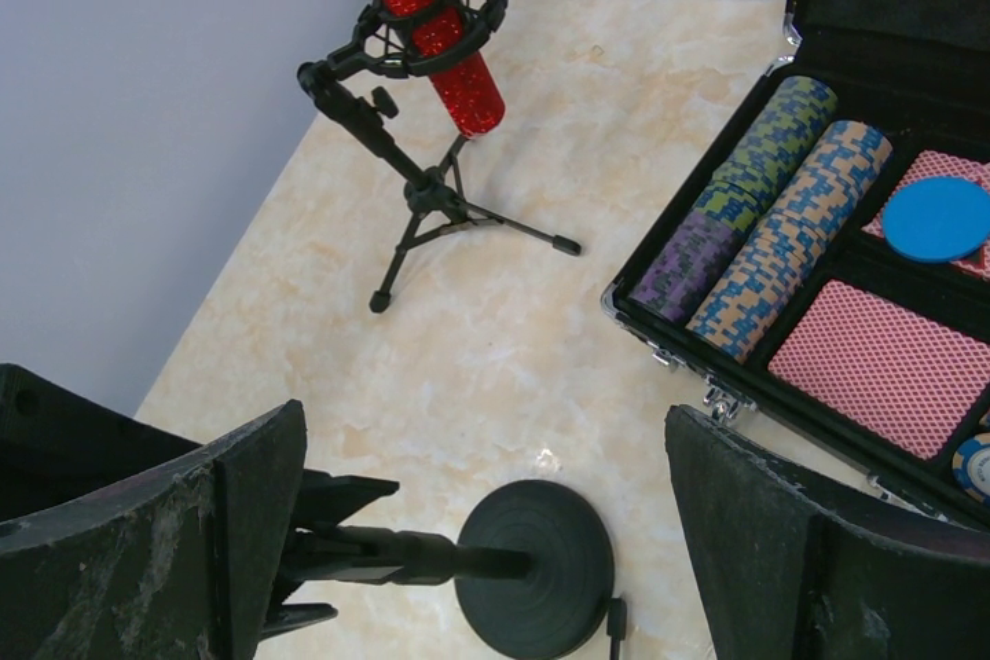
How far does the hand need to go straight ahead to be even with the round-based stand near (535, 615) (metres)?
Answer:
0.022
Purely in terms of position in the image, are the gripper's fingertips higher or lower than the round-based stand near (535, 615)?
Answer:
higher
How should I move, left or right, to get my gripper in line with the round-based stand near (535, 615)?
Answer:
right
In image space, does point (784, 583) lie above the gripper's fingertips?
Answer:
no
